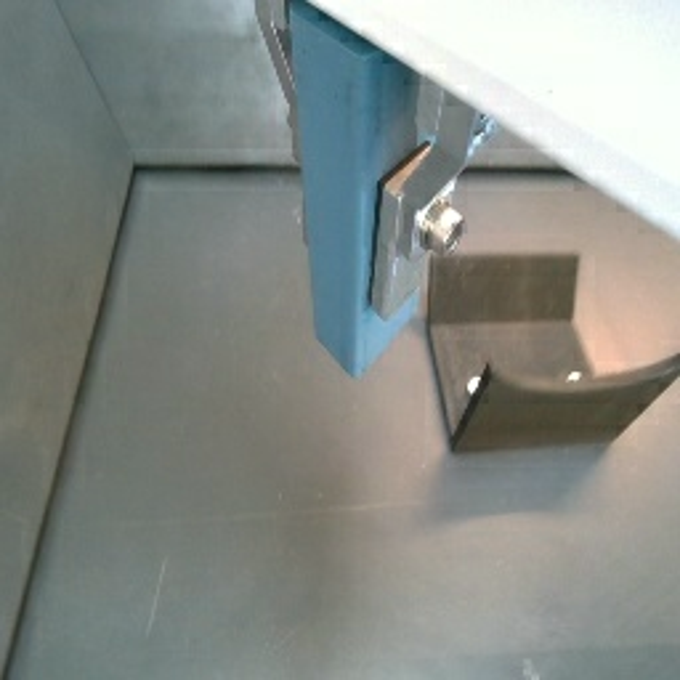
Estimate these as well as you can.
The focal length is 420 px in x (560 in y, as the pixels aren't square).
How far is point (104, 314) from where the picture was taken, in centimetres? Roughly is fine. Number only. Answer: 31
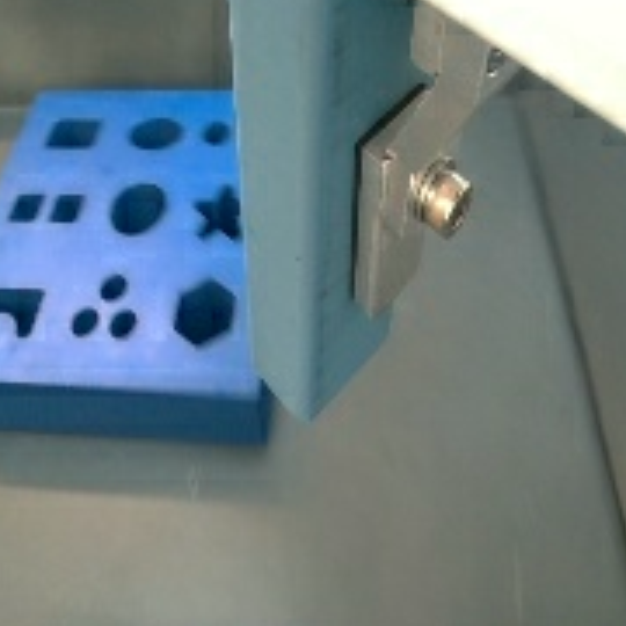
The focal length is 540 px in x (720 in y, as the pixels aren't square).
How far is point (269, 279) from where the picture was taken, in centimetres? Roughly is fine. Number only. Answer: 13
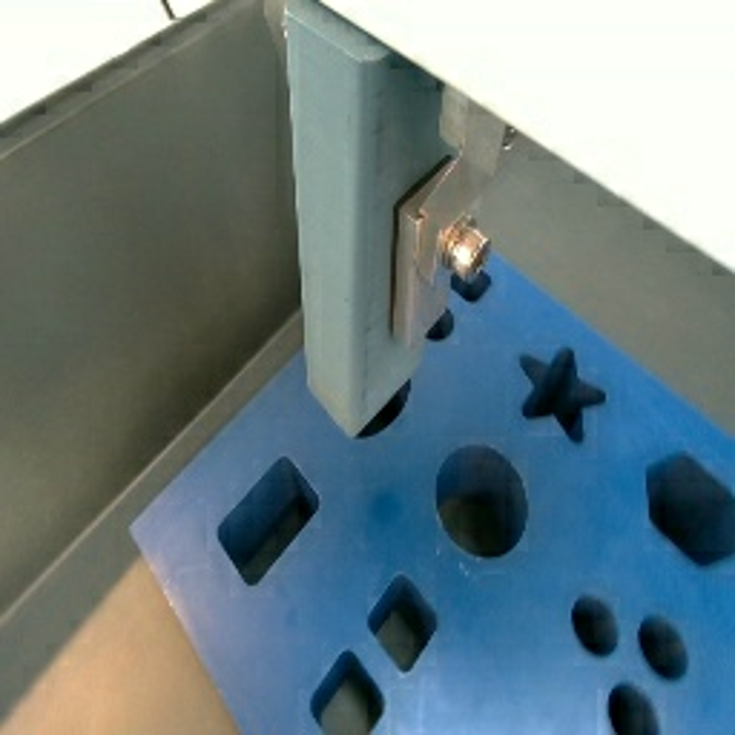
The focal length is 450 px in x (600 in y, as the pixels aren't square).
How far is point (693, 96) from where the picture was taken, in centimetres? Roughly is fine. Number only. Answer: 5
